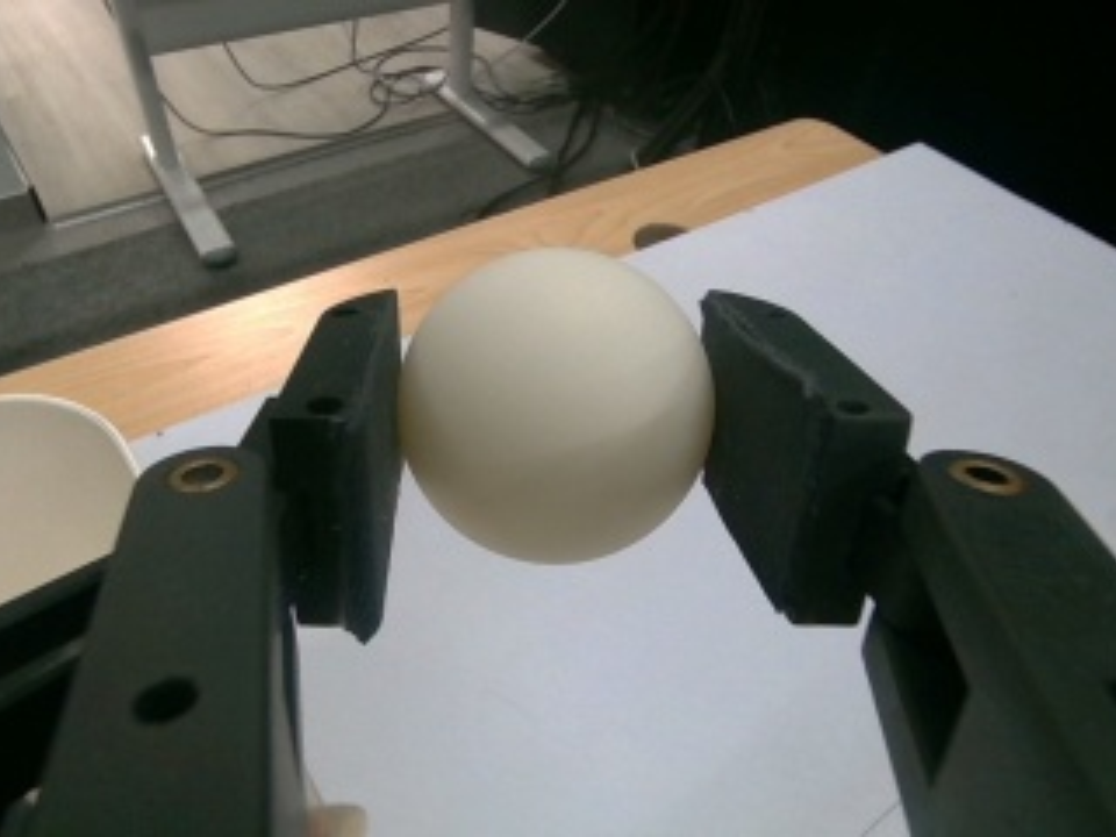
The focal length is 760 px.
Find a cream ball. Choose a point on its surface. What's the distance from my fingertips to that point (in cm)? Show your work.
Where the fingertips would meet: pixel (535, 385), depth ≈ 10.8 cm
Cream ball: pixel (556, 406), depth ≈ 9.8 cm
Forward = object depth - fingertip depth = 9.8 - 10.8 = -1.0 cm
Right of the fingertips ≈ 0.2 cm
Down from the fingertips ≈ 0.3 cm
Distance = √(forward² + right² + down²) = √((-1.0)² + 0.2² + 0.3²) = 1.1 cm
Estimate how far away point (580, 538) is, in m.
0.103
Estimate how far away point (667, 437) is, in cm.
10.2
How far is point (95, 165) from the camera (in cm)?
175.8
